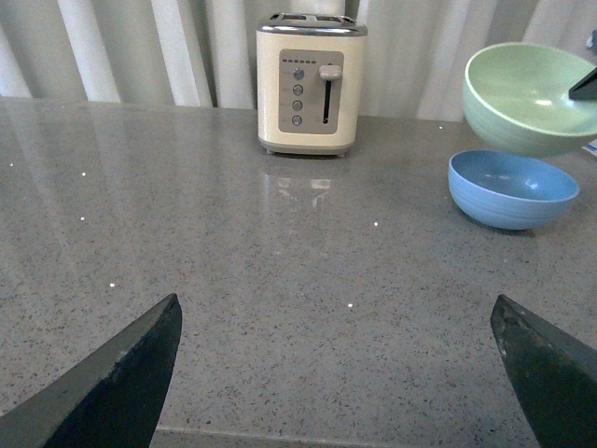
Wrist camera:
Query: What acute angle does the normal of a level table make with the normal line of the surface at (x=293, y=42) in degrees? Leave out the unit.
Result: 90
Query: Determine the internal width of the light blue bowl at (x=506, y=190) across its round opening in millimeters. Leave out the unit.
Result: 127
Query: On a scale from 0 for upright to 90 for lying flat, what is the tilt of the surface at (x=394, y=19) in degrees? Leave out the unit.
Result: 7
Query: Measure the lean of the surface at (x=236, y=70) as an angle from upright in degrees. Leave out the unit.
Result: 4
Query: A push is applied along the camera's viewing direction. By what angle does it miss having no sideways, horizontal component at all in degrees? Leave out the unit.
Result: 58
